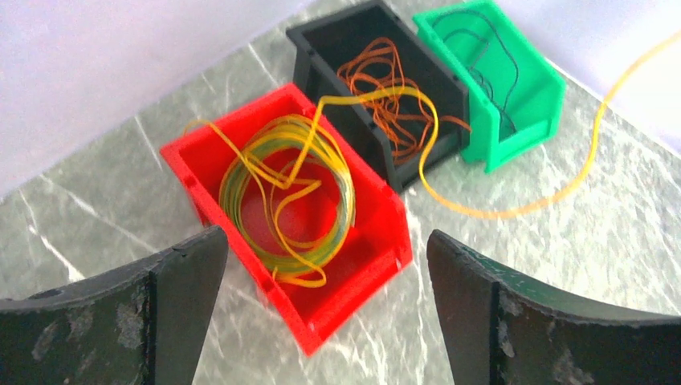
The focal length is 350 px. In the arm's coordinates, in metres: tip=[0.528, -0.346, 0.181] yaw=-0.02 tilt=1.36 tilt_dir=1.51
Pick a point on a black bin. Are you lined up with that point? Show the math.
Black bin: at (329, 39)
Where the gripper would land, going straight down: (293, 300)
Error right in the picture ~ 0.012 m
Error up in the picture ~ 0.246 m
Picture right, in the arm's axes = (cos(yaw), sin(yaw)) = (cos(-0.02), sin(-0.02)) = (1.000, -0.020)
Picture up, in the arm's axes = (-sin(yaw), cos(yaw)) = (0.020, 1.000)
Move = error right * picture right + error up * picture up = 0.012 * (1.000, -0.020) + 0.246 * (0.020, 1.000) = (0.017, 0.246) m
Target = tip + move = (0.528, -0.346) + (0.017, 0.246) = (0.545, -0.100) m
Distance to move = sqrt(0.017**2 + 0.246**2) = 0.247 m
Lined up (within 0.02 m)? 0.247 >= 0.02, so no
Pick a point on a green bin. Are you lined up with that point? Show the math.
Green bin: at (469, 32)
Where the gripper would land, going straight down: (293, 300)
Error right in the picture ~ 0.186 m
Error up in the picture ~ 0.319 m
Picture right, in the arm's axes = (cos(yaw), sin(yaw)) = (cos(-0.02), sin(-0.02)) = (1.000, -0.020)
Picture up, in the arm's axes = (-sin(yaw), cos(yaw)) = (0.020, 1.000)
Move = error right * picture right + error up * picture up = 0.186 * (1.000, -0.020) + 0.319 * (0.020, 1.000) = (0.192, 0.315) m
Target = tip + move = (0.528, -0.346) + (0.192, 0.315) = (0.720, -0.031) m
Distance to move = sqrt(0.192**2 + 0.315**2) = 0.369 m
Lined up (within 0.02 m)? 0.369 >= 0.02, so no
